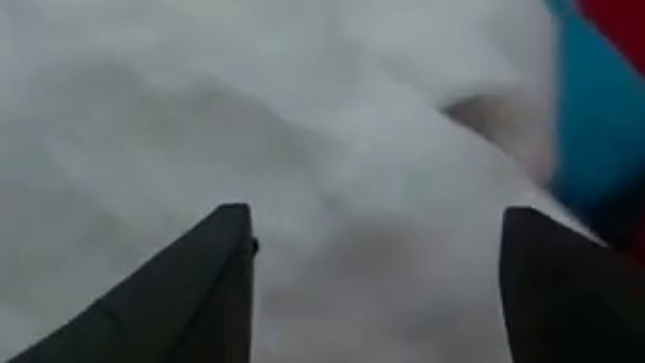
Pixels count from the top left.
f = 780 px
The camera depth at the spot at pixel 416,354 is 13.3 cm.
The spot at pixel 414,296 is at a depth of 13.3 cm.
In this image, the depth of the spot at pixel 455,264 is roughly 13.3 cm.
